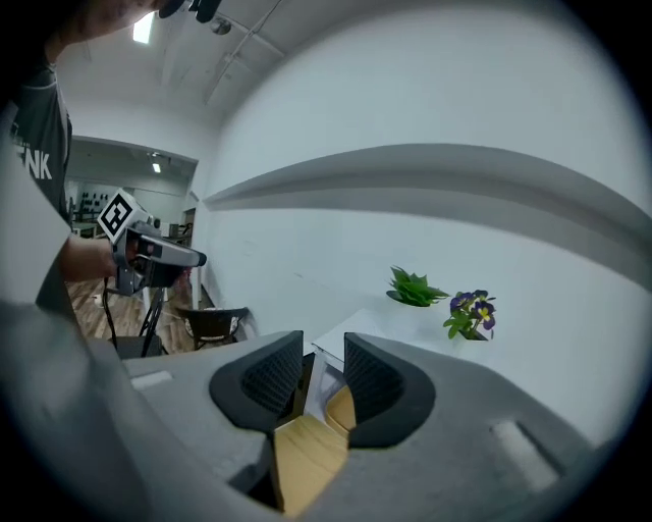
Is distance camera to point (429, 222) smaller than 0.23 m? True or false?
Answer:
False
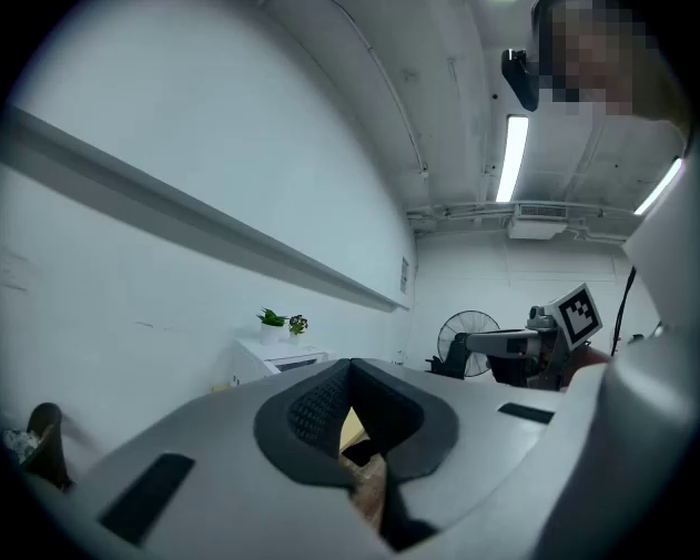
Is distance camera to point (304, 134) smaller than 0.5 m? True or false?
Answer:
False
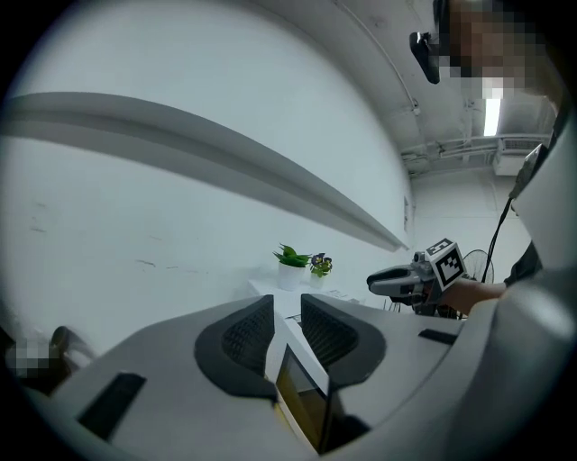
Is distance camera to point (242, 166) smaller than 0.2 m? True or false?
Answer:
False
